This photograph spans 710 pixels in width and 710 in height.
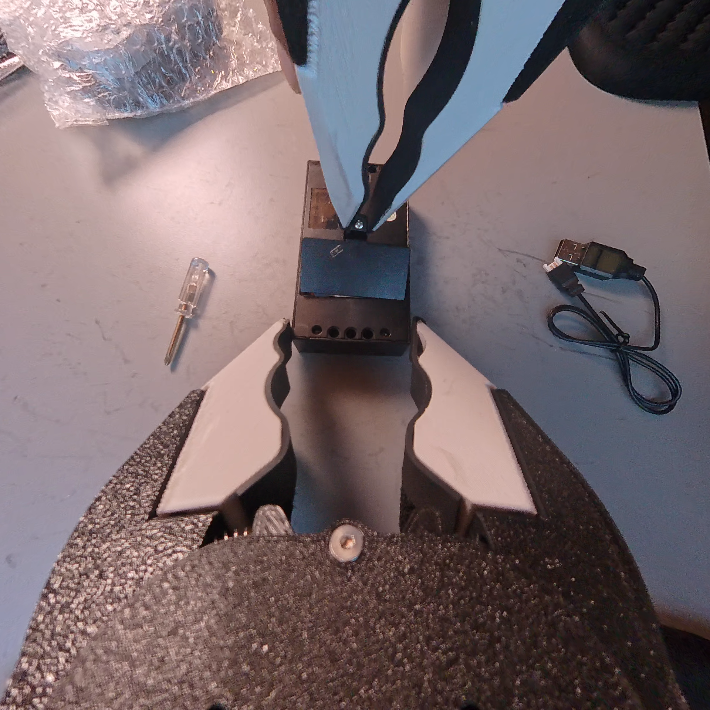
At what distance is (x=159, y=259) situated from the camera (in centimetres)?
17.3

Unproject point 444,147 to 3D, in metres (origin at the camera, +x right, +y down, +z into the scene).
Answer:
(0.030, -0.070, 0.100)

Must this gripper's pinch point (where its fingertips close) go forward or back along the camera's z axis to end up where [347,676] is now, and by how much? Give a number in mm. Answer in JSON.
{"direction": "back", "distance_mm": 114}

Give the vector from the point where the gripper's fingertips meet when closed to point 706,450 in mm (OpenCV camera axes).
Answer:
(181, 64, 1)

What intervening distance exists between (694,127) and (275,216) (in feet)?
0.983

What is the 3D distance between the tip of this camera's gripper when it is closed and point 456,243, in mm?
87

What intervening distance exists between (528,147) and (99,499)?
0.280 meters

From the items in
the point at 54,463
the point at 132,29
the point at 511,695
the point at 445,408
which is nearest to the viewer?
the point at 511,695

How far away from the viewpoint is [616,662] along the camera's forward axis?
0.141 feet

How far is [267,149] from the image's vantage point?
19.6cm

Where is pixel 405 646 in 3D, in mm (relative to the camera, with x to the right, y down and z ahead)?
(7, 40, 41)

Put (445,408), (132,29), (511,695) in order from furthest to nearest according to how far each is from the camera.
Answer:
(132,29), (445,408), (511,695)

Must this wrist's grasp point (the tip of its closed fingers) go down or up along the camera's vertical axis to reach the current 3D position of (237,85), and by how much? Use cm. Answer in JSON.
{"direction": "up", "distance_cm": 17.4}

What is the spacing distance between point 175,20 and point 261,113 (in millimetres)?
62

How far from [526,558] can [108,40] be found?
0.294 metres

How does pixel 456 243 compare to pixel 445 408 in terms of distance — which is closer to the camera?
pixel 445 408

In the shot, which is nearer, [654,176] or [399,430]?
[399,430]

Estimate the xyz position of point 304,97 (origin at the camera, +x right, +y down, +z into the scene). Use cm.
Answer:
(-1.4, -7.2, 8.3)

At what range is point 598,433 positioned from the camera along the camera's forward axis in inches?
6.08

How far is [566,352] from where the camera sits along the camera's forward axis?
6.51 inches

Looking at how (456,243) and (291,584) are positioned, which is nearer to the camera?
(291,584)

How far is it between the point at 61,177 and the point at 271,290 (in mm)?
153

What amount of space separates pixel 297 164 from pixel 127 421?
0.181 meters

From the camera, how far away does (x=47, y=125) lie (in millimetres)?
194

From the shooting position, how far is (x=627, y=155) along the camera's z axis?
0.665 ft

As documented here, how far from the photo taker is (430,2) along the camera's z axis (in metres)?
0.095

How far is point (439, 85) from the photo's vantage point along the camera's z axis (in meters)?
0.089
